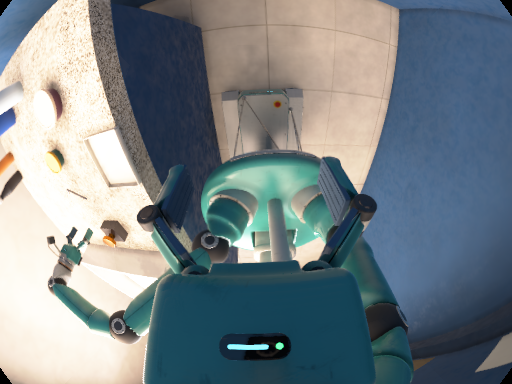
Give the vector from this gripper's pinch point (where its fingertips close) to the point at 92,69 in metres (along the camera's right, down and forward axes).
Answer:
(-0.327, -0.231, 0.077)

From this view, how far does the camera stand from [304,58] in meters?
0.967

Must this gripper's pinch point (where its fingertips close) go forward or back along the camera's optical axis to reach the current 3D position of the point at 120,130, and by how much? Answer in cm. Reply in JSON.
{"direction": "forward", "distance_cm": 19.1}

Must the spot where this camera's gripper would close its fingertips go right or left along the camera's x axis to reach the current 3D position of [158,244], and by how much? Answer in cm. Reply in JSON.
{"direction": "left", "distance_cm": 5.1}

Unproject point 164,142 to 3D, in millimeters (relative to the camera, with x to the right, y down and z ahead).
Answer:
(-299, -162, 548)

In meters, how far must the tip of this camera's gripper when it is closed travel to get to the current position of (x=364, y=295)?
0.275

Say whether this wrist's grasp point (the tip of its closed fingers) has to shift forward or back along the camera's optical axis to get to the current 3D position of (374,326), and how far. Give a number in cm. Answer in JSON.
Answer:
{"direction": "forward", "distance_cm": 2.9}

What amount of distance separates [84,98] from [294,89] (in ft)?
3.529

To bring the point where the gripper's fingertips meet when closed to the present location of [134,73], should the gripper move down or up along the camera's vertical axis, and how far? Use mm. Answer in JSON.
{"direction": "up", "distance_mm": 289}

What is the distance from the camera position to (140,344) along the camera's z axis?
8.839 ft

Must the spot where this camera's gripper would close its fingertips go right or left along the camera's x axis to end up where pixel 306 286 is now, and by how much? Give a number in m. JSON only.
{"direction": "right", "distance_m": 0.016}

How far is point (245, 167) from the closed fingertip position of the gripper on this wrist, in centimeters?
40.6

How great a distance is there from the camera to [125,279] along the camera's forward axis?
0.901m

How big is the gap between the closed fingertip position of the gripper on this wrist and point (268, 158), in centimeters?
40.7

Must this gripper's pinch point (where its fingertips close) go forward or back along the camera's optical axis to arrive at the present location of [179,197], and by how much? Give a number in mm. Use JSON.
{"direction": "back", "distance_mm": 22}

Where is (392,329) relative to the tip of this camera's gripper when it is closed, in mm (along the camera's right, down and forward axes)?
(172, 187, 9)

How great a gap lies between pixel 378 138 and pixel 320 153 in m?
0.570

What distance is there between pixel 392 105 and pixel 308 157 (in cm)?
119.8

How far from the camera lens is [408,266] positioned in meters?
0.983

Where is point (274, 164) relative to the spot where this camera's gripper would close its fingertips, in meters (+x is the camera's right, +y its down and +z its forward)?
(0.054, -0.064, 0.394)
